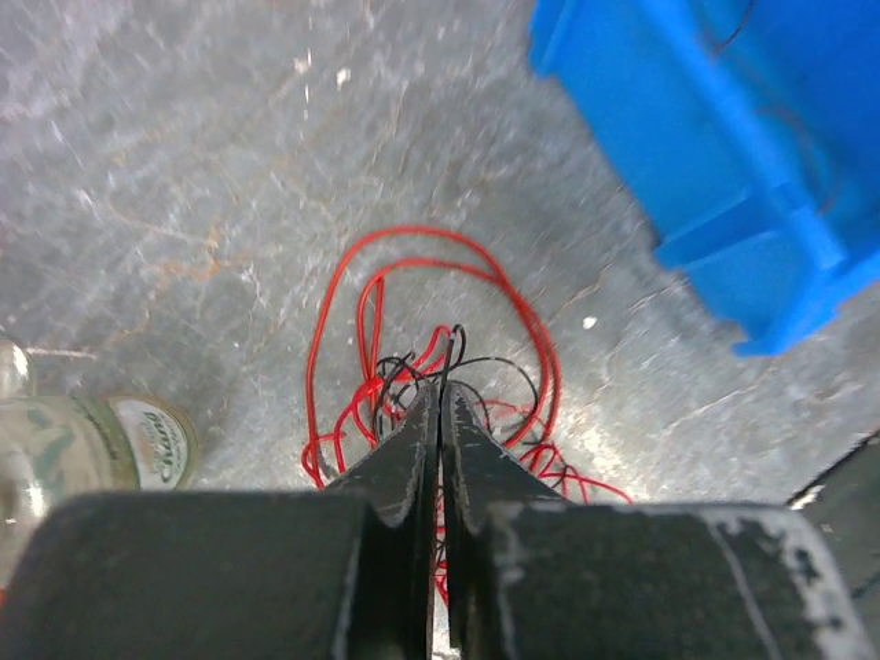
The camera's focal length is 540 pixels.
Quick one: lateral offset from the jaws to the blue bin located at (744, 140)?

right 11.7 cm

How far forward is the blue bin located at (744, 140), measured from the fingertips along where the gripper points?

10.7 cm

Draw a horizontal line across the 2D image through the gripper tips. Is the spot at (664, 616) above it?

no

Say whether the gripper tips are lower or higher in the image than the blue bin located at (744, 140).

lower

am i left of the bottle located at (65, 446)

no

